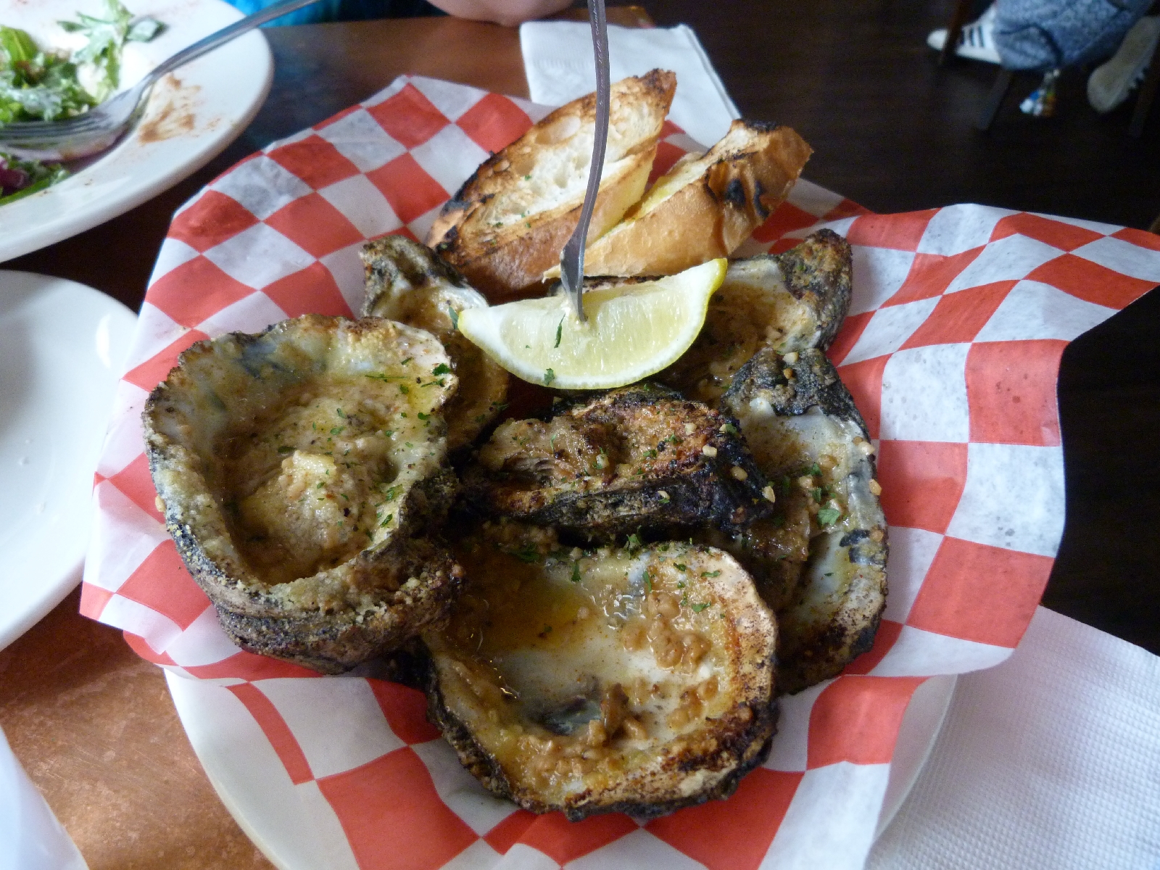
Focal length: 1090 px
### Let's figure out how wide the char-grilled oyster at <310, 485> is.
To fit around the char-grilled oyster at <310, 485>, the fingers should spread 69 mm.

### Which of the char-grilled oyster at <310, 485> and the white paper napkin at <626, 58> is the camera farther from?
Comparing the white paper napkin at <626, 58> and the char-grilled oyster at <310, 485>, the more distant object is the white paper napkin.

